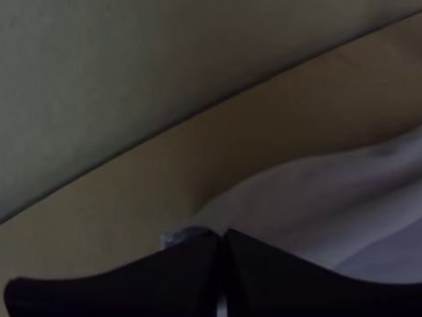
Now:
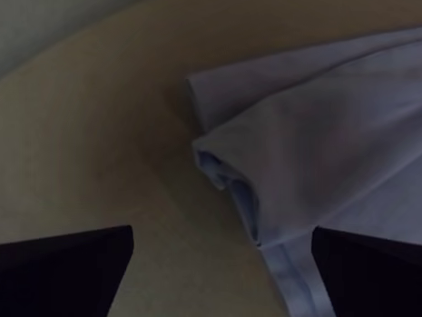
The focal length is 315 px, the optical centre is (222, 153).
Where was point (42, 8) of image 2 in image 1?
[50, 147]
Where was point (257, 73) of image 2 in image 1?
hidden
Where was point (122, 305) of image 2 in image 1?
out of view
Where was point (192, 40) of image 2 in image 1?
[209, 203]
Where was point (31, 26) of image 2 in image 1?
[41, 164]
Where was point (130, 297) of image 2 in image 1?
out of view
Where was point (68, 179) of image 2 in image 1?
out of view
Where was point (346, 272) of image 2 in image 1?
on the gripper
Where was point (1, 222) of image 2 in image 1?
out of view
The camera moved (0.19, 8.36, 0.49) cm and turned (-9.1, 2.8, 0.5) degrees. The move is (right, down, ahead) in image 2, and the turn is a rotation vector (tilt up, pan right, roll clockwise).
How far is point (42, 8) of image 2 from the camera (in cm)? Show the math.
In image 1: (50, 147)
Lens distortion: too large to triangulate
Estimated depth ~ 21.3 cm
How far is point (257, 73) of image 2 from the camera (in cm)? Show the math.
In image 1: hidden, so can't triangulate
Estimated depth ~ 18.6 cm
